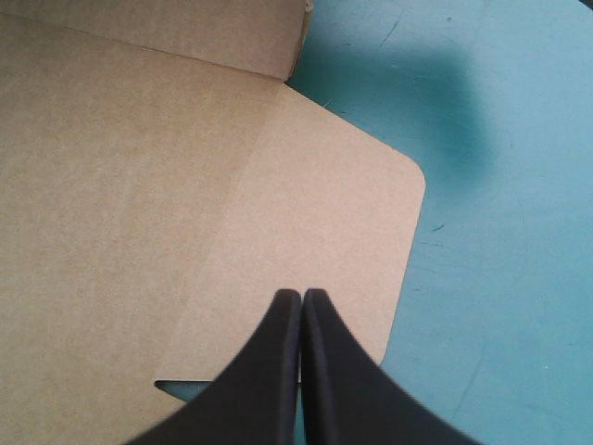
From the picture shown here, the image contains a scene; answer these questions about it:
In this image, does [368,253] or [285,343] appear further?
[368,253]

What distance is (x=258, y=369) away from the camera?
3.16 inches

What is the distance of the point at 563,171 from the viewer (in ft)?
0.870

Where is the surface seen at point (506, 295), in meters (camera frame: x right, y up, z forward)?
(0.108, -0.048, 0.236)

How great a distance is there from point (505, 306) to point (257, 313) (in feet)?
0.412

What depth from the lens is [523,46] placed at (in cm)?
30.3

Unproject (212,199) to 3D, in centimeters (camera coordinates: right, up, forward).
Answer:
(-4.7, 0.1, 25.9)

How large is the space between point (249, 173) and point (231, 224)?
0.108 feet

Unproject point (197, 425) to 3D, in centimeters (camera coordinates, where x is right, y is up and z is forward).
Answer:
(-1.3, -3.0, 6.2)

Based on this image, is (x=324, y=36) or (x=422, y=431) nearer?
(x=422, y=431)

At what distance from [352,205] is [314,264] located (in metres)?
0.041

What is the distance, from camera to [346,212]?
0.834ft

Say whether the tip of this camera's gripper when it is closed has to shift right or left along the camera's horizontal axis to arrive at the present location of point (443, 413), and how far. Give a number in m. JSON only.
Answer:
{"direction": "right", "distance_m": 0.067}

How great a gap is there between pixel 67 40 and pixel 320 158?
0.191 metres

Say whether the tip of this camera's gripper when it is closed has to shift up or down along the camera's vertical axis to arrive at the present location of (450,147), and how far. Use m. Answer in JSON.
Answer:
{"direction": "up", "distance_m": 0.064}

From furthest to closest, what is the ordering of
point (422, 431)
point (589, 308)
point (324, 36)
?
1. point (324, 36)
2. point (589, 308)
3. point (422, 431)

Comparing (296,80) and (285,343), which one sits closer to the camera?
(285,343)

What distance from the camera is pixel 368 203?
0.843ft

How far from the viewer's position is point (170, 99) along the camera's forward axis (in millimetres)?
289

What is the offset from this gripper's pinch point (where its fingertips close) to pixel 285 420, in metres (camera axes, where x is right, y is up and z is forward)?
(-0.003, 0.001, -0.058)

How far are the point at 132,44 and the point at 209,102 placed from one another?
7.2 centimetres

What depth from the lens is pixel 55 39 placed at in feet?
1.016

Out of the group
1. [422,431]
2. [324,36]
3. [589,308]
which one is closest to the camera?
[422,431]

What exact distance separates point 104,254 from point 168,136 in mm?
78

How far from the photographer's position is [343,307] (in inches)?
9.19

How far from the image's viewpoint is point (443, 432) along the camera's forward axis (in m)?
0.062

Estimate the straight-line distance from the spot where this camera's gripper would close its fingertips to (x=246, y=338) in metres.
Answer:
0.114
